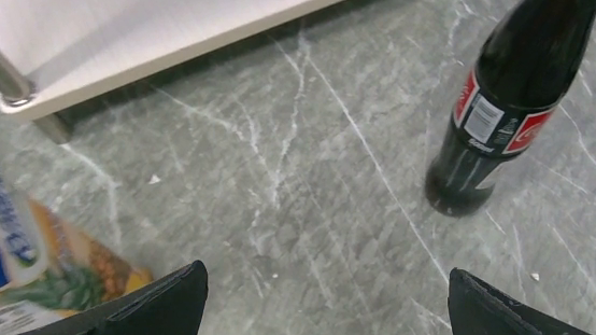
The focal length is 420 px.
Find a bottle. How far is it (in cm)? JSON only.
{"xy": [524, 70], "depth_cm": 24.6}
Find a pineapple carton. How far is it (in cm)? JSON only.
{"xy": [58, 273], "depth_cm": 22.3}
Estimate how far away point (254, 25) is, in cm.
42.5
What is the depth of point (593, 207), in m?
0.429
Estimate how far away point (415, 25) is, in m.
0.516
